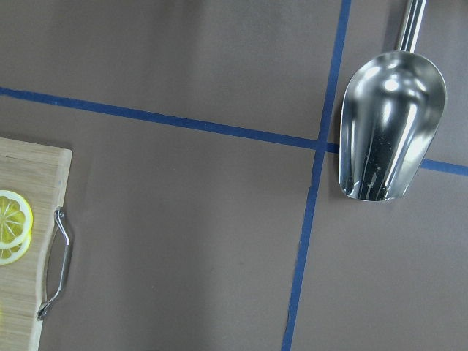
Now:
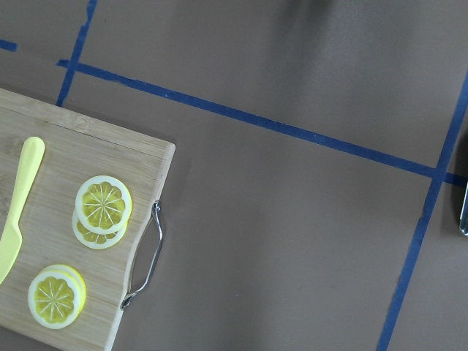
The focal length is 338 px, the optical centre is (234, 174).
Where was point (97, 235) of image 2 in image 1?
[2, 250]
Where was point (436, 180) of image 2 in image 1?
[319, 151]
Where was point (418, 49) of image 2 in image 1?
[288, 33]
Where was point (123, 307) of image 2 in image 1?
[39, 317]
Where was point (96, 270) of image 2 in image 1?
[6, 286]
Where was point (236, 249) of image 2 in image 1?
[146, 243]
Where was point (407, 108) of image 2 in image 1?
[286, 89]
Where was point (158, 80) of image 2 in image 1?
[45, 88]
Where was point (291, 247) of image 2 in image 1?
[198, 232]
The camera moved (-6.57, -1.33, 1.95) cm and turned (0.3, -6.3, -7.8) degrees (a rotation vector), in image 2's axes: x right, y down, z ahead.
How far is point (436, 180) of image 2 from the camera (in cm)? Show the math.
Match in image 1: (319, 151)
Lens distortion: small
Without the rotation = (319, 151) rotated by (-0.3, 6.3, 7.8) degrees = (362, 167)
Disparity in x = 362 - 436 = -74 px
Pixels from centre = 362 - 234 = 128 px
Depth = (focal length · move right - pixels from centre · move ahead) / disparity = (338 · (-6.57) - 128 · 1.95) / (-74) = (-2220.66 - 249.6) / (-74) = -2470.26 / (-74) = 33.4 cm
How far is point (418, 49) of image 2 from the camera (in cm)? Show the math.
Match in image 1: (288, 33)
Lens distortion: small
Without the rotation = (288, 33) rotated by (-0.3, 6.3, 7.8) degrees = (346, 43)
Disparity in x = 346 - 418 = -72 px
Pixels from centre = 346 - 234 = 112 px
Depth = (focal length · move right - pixels from centre · move ahead) / disparity = (338 · (-6.57) - 112 · 1.95) / (-72) = (-2220.66 - 218.4) / (-72) = -2439.06 / (-72) = 33.9 cm
